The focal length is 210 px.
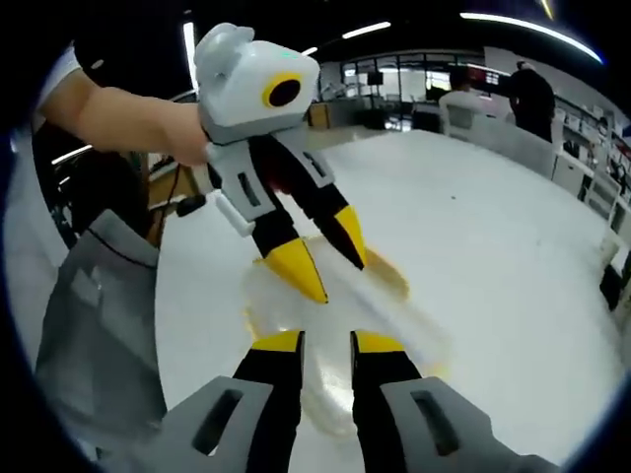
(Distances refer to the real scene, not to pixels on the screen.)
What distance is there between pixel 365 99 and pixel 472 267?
5.533 m

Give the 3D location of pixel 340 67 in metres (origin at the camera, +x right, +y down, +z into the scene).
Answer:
(0.437, -4.549, 4.117)

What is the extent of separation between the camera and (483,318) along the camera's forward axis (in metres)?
0.177

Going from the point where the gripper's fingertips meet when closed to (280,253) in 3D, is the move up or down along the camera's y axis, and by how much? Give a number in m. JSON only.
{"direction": "up", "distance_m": 0.047}

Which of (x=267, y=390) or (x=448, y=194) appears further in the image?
(x=448, y=194)

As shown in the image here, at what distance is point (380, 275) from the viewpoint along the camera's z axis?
25.6cm

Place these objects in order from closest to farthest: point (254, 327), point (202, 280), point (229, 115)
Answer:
point (229, 115), point (254, 327), point (202, 280)

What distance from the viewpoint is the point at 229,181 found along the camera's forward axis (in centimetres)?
12.0

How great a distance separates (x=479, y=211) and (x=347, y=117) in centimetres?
512.6

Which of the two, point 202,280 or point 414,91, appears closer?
point 202,280

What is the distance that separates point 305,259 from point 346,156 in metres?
0.576

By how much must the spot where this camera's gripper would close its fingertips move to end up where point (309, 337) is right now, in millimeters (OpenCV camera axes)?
(-27, 49, 77)

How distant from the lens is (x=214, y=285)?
27.9cm

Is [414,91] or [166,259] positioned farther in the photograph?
[414,91]

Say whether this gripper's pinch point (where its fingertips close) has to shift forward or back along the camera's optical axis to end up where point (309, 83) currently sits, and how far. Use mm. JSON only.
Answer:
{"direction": "back", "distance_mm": 23}

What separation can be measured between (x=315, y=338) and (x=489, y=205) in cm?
42.4

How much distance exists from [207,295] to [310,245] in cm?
17.4

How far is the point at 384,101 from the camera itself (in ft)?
13.930

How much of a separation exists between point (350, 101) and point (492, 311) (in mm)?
5437

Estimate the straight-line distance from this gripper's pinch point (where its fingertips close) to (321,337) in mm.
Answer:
90

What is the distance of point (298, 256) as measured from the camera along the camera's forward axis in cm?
12.8

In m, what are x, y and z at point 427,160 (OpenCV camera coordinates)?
(0.313, -0.242, 0.546)

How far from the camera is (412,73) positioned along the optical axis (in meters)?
3.616

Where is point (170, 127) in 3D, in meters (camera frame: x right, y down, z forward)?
(-0.128, -0.094, 0.120)

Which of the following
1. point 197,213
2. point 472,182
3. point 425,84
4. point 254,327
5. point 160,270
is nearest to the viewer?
point 254,327

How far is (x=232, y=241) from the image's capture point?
356 millimetres

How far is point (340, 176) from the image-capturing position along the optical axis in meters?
0.503
